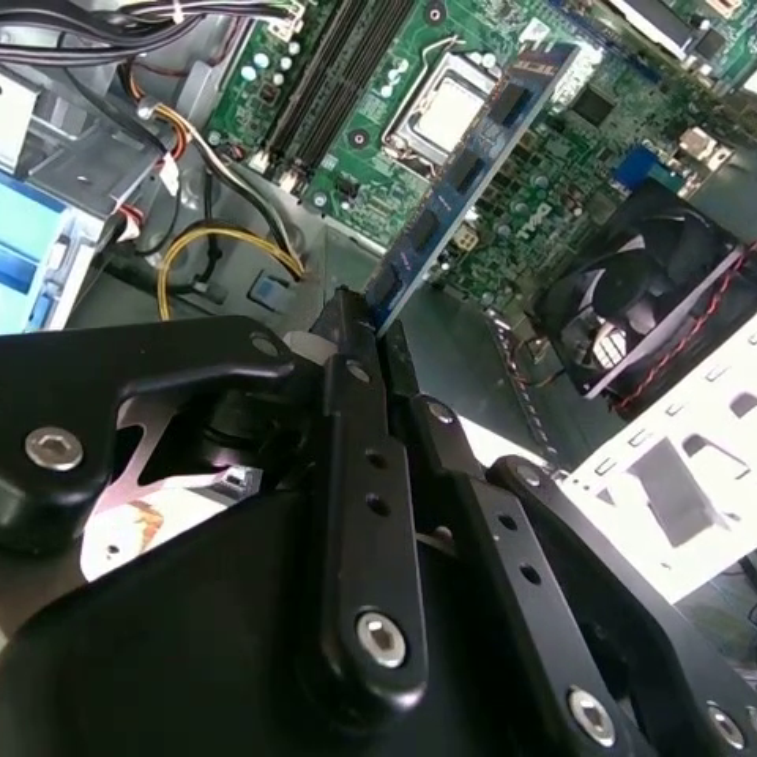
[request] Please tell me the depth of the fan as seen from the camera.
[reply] approximately 11.8 in
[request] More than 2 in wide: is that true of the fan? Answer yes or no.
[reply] yes
